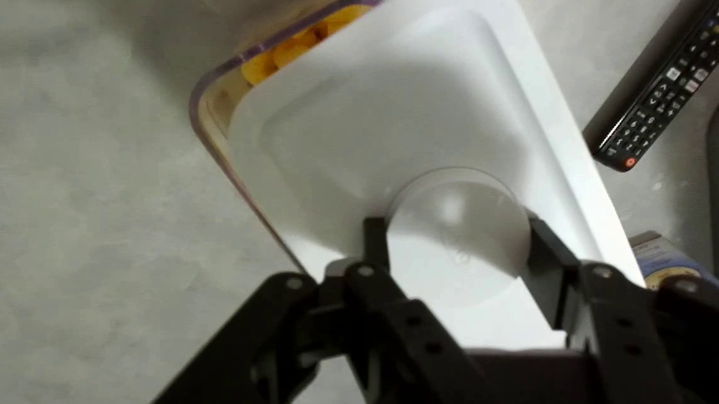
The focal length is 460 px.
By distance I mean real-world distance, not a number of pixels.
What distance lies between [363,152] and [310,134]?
19 millimetres

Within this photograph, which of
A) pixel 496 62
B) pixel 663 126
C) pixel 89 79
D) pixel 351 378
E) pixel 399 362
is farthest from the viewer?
pixel 351 378

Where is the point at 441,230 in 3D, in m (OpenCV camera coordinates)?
(0.029, 0.010, 0.160)

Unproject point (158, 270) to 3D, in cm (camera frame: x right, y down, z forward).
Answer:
(-17.9, 6.0, 42.0)

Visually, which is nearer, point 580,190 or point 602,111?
point 580,190

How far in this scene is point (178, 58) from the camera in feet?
1.076

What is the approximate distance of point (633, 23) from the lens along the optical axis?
35.5 centimetres

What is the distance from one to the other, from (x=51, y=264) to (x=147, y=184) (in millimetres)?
117

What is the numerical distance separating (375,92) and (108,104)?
0.876 feet

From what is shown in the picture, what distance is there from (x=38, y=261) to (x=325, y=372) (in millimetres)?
294

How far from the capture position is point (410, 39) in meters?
0.143

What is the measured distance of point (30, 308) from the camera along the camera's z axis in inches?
16.72

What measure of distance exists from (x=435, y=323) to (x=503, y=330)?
109 millimetres

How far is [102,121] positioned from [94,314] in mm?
195

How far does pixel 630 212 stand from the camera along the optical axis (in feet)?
1.502

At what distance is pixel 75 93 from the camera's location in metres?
0.333

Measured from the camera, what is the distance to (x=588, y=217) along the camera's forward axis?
0.166 meters

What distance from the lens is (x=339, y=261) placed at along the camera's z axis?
152 millimetres

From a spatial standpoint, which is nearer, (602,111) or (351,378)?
(602,111)

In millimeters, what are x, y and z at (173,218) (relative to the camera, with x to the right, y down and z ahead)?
(-155, 13, 395)

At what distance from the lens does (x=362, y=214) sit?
17.1 cm

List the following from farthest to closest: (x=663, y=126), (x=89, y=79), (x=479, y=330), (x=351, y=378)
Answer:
(x=351, y=378), (x=663, y=126), (x=89, y=79), (x=479, y=330)
